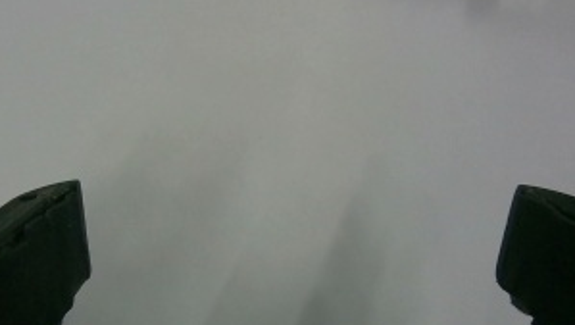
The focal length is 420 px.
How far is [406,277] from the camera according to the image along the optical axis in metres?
0.16

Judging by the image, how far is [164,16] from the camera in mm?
211

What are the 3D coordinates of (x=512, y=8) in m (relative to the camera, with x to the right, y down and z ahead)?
(0.128, -0.088, 0.254)

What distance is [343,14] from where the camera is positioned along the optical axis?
0.759 feet

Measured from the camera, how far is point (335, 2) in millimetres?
235

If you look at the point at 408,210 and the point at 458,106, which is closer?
the point at 408,210

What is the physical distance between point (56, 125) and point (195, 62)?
69mm

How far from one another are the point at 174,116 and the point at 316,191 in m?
0.07

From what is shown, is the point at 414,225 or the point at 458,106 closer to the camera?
the point at 414,225

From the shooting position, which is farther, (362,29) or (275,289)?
(362,29)

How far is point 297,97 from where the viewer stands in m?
0.20

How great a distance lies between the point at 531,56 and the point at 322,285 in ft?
0.57

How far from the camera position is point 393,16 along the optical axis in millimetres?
236

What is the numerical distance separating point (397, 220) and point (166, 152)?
9.9cm

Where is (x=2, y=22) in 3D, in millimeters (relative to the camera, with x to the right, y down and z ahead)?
(-137, -68, 193)

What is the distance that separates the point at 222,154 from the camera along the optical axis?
17.6 cm

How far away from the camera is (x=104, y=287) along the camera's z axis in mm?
140

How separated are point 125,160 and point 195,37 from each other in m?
0.08

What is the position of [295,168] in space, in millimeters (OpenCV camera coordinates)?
(3, 3, 178)

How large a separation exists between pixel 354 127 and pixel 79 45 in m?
0.14

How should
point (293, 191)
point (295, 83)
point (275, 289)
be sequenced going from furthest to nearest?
point (295, 83) → point (293, 191) → point (275, 289)

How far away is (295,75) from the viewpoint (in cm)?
20.4

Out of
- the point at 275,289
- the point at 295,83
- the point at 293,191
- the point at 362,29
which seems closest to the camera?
the point at 275,289
